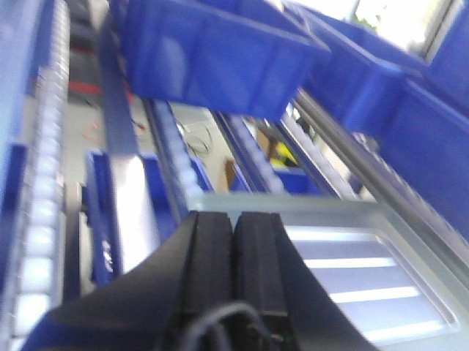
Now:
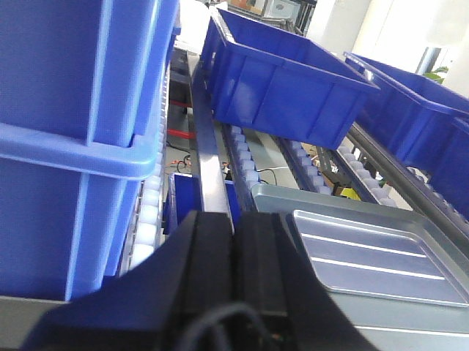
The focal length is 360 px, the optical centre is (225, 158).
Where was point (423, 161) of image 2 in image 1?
[372, 130]
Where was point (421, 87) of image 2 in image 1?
[361, 40]
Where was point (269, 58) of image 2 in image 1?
[199, 12]
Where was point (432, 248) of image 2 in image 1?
[399, 246]
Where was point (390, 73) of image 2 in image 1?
[333, 25]
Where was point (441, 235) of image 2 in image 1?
[403, 224]
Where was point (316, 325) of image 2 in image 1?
on the gripper
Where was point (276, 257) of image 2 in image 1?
on the gripper
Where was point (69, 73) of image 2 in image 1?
out of view
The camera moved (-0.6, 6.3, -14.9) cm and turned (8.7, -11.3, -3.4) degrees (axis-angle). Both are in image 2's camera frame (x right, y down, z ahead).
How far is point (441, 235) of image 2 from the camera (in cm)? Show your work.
Same point in image 1: (403, 224)
Lens distortion: small
With the camera's turn undone = (403, 224) rotated by (-8.7, 11.3, 3.4) degrees = (507, 311)
Shift in y = 311 - 235 = 76 px
Pixels from centre = 311 - 158 = 153 px
Depth = (focal length * move down - pixels from centre * move ahead) / shift = (360 * 6.3 - 153 * (-14.9)) / 76 = (2268 - (-2279.7)) / 76 = 4547.7 / 76 = 59.8 cm
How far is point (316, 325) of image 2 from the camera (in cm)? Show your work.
Same point in image 1: it moves with the camera, so can't triangulate
Depth: about 6.6 cm
